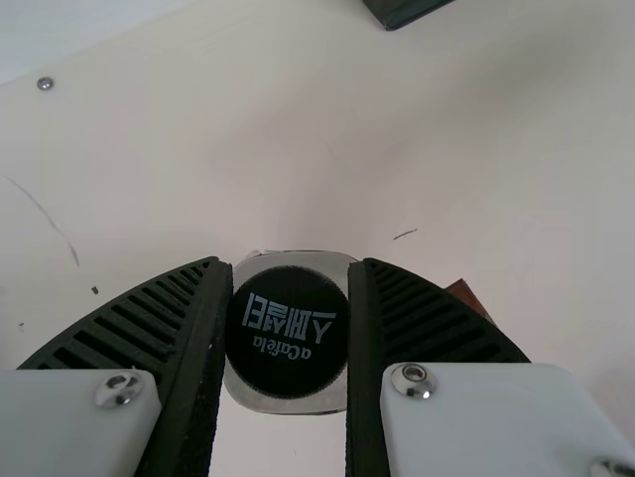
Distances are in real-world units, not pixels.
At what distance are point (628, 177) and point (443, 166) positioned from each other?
0.575 ft

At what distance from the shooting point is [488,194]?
0.344 meters

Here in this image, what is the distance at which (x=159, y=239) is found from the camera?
31.8cm

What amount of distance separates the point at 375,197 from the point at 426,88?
4.97 inches

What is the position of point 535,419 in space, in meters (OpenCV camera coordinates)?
(0.035, 0.030, 0.061)

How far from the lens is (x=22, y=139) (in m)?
0.338

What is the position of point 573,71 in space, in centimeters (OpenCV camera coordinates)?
(26.0, -16.4, 38.8)

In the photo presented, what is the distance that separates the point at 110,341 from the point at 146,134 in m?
0.305

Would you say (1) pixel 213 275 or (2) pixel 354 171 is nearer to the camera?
(1) pixel 213 275

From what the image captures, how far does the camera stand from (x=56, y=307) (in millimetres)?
299

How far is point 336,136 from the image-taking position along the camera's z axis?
354mm

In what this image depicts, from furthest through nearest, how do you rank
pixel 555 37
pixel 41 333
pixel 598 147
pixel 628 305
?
pixel 555 37 → pixel 598 147 → pixel 628 305 → pixel 41 333

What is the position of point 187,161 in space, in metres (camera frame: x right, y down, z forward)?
(-0.115, -0.062, 0.340)

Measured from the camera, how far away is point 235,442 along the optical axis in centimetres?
27.8

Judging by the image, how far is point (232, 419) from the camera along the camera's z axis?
28.2 centimetres

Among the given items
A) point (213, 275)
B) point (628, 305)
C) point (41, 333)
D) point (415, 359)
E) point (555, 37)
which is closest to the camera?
point (415, 359)

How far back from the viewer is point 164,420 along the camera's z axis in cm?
6.8

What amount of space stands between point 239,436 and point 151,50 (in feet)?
1.156

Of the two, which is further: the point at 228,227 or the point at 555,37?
the point at 555,37

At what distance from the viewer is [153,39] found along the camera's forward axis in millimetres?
374

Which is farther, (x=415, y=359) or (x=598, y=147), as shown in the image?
(x=598, y=147)

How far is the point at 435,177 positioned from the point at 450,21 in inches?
7.13

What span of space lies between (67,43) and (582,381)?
53.0 centimetres
